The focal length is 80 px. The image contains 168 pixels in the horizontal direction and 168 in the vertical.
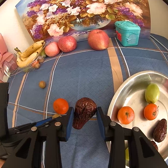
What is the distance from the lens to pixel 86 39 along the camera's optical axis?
318mm

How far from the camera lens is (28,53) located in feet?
0.971

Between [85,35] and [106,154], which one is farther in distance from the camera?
[85,35]

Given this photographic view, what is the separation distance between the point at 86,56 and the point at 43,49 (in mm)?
220

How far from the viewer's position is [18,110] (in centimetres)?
24.7

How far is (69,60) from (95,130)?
0.764 ft

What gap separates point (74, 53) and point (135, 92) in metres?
0.245

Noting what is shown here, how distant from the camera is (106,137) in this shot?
0.062 metres

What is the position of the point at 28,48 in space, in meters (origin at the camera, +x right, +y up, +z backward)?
(-0.265, 0.173, -0.283)

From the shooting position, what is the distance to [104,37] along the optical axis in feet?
0.711

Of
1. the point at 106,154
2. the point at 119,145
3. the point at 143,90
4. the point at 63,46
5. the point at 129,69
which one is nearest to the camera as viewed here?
the point at 119,145

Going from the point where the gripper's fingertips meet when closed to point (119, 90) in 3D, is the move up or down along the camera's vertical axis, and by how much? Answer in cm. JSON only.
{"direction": "up", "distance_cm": 3.3}

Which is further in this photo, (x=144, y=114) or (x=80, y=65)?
(x=80, y=65)

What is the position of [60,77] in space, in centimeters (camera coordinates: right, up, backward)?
(-7.7, 2.3, -24.8)

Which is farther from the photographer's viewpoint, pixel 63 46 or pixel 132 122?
pixel 63 46

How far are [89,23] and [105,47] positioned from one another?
0.135 metres

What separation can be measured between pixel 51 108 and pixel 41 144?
15.9 centimetres

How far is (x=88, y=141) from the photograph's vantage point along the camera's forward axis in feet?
0.457

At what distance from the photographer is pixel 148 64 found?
17.5cm

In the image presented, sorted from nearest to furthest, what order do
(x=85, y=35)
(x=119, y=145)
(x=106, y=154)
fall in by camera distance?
1. (x=119, y=145)
2. (x=106, y=154)
3. (x=85, y=35)

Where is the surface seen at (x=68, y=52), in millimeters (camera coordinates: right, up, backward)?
(-64, 129, -305)

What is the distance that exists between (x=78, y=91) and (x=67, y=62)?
0.123 meters

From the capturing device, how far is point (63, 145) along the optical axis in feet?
0.482

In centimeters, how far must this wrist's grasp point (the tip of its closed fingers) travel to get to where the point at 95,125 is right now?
5.8

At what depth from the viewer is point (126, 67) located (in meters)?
0.190

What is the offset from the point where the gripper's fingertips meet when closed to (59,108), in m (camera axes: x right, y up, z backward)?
(-0.060, -0.013, -0.044)

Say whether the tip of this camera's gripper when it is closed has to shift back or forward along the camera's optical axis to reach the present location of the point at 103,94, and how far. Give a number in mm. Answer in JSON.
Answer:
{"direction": "forward", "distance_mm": 54}
